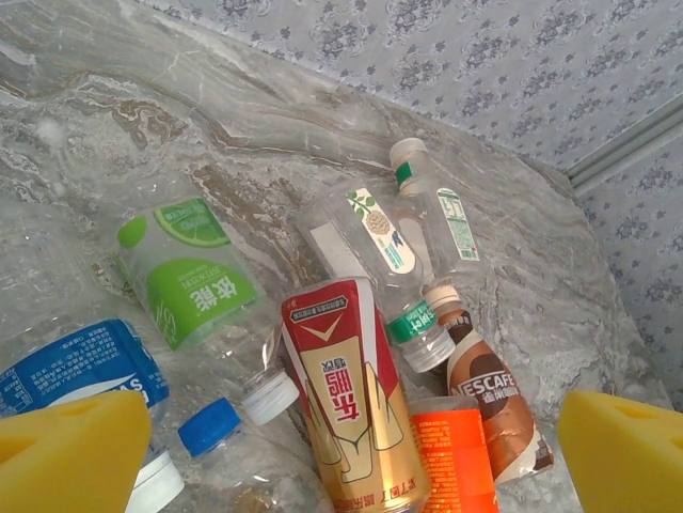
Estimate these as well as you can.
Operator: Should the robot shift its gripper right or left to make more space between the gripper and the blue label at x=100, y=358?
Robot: Right
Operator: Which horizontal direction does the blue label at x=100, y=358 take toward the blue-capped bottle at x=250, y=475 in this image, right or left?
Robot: Right
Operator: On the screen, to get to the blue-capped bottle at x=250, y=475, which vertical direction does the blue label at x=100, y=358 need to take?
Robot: Down
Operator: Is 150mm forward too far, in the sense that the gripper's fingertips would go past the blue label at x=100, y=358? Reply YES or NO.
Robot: YES
